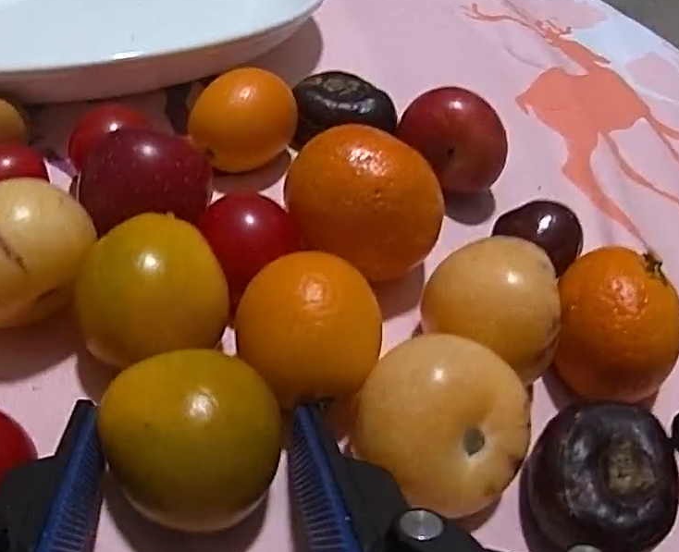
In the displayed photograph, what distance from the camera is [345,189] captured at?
0.490 feet

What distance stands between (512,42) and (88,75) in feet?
0.87

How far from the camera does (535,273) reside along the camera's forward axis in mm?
140

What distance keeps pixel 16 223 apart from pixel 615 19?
494 millimetres

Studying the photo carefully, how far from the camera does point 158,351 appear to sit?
0.390ft

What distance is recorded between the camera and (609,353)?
140mm

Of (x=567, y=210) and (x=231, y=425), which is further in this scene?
(x=567, y=210)

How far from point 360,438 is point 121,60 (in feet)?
0.49

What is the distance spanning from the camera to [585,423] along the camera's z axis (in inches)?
4.96

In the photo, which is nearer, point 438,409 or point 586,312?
point 438,409

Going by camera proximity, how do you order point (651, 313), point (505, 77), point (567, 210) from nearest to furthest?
point (651, 313) → point (567, 210) → point (505, 77)

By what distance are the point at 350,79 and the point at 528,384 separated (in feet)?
0.46

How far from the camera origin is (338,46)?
29.1cm

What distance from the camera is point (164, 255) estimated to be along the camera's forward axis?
12.1 centimetres

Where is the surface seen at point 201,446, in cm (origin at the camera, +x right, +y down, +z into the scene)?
(-2.4, 3.0, 9.5)

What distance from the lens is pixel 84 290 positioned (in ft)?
0.39

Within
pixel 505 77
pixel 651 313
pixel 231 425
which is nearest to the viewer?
pixel 231 425

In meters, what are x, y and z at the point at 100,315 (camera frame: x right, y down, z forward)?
(-0.052, 0.009, 0.116)

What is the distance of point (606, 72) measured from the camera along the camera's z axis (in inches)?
13.74

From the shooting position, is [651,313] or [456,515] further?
[651,313]

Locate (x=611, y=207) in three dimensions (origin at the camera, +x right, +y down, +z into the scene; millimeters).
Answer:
(119, -28, 226)

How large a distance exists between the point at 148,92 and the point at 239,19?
3.39 inches

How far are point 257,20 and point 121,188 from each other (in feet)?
0.58
